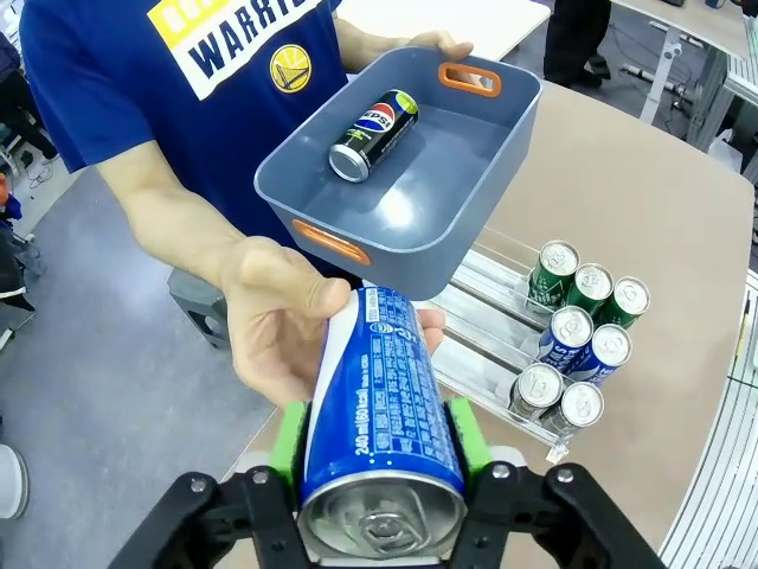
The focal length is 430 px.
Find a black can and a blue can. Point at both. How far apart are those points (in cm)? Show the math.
Black can: at (377, 130), depth: about 43.8 cm
Blue can: at (566, 334), depth: about 45.6 cm
Offset in the image plane: about 31.0 cm
Depth offset = 45.6 - 43.8 = 1.8 cm
Straight-line distance = sqrt(offset in the image plane^2 + depth offset^2) = sqrt(31.0^2 + 1.8^2) = 31.1 cm
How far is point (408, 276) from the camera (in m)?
0.35
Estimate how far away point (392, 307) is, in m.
0.18
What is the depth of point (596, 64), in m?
2.17
